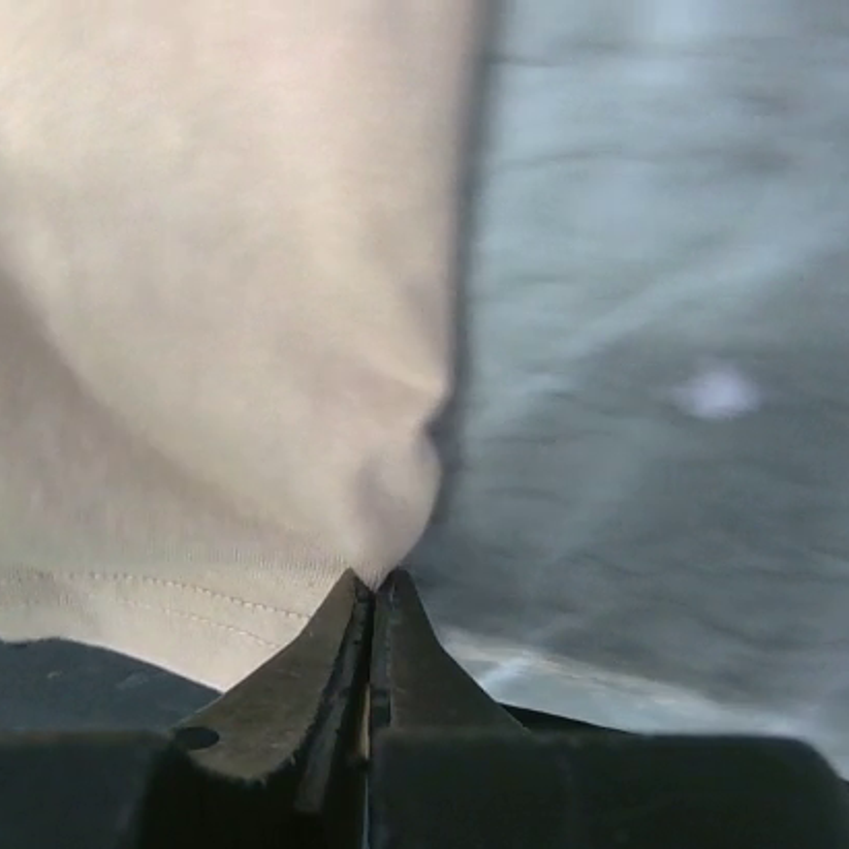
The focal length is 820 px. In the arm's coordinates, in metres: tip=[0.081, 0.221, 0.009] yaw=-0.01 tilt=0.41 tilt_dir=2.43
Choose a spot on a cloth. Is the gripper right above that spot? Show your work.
Cloth: at (112, 259)
Spot straight below the gripper: (384, 580)
Gap right in the picture ~ -0.048 m
Gap up in the picture ~ 0.056 m
Picture right, in the arm's axes = (cos(yaw), sin(yaw)) = (cos(-0.01), sin(-0.01)) = (1.000, -0.010)
Picture up, in the arm's axes = (-sin(yaw), cos(yaw)) = (0.010, 1.000)
Move = gap right * picture right + gap up * picture up = -0.048 * (1.000, -0.010) + 0.056 * (0.010, 1.000) = (-0.047, 0.056) m
Goal = tip + move = (0.081, 0.221) + (-0.047, 0.056) = (0.034, 0.277) m
Length of the move = sqrt((-0.047)**2 + 0.056**2) = 0.073 m
Lined up (within 0.02 m)? 0.073 >= 0.02, so no
